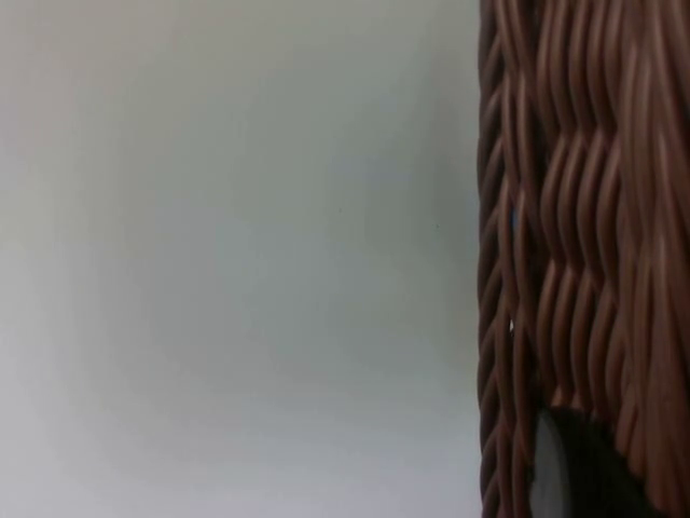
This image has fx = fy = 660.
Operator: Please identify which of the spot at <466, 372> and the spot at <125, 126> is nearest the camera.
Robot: The spot at <125, 126>, it seems.
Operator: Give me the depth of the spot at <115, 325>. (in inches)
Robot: I'd estimate 12.0 inches.
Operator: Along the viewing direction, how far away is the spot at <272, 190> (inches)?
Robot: Close to 13.3 inches.
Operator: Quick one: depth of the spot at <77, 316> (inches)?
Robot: Close to 11.8 inches.
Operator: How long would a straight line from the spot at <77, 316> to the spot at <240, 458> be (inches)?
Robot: Straight line: 4.1 inches.
